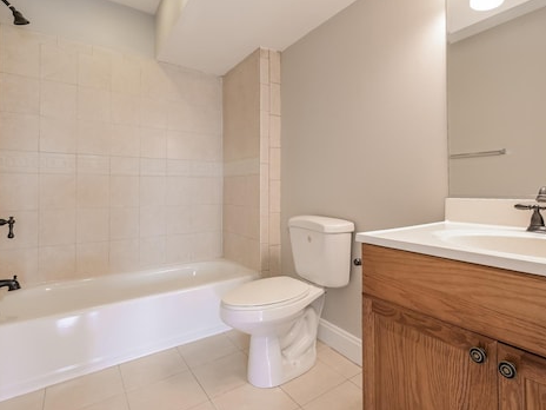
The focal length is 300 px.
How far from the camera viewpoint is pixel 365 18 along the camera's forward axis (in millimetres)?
1526

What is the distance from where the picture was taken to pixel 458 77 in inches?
44.3

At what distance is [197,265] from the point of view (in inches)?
104

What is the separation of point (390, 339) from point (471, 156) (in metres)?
0.79

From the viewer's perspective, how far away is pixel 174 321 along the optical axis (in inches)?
77.1

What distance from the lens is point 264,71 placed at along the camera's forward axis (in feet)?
7.20

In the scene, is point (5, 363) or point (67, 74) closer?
point (5, 363)

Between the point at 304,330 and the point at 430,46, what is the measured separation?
1548 mm

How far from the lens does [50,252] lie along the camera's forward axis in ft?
7.35

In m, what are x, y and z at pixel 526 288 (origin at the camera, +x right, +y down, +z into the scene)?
(0.50, 0.16, 0.53)

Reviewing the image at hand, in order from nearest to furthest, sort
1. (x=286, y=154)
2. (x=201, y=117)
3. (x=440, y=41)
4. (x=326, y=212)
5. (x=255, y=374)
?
(x=440, y=41) → (x=255, y=374) → (x=326, y=212) → (x=286, y=154) → (x=201, y=117)

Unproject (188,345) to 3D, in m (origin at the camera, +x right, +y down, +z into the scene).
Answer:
(-0.51, 0.87, 1.94)

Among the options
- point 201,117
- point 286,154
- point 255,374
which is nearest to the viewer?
point 255,374

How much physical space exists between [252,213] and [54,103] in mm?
1534

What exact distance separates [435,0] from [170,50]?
1.87 metres

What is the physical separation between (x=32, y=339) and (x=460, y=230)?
6.56 feet

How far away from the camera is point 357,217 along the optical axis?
160 cm

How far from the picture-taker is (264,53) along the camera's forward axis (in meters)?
2.19

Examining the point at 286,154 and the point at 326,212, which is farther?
the point at 286,154

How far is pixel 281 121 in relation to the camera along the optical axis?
223 cm

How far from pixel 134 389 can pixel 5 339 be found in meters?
0.63

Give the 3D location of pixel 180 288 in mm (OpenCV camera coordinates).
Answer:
(-590, 547, 2060)

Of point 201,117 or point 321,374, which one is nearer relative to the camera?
point 321,374
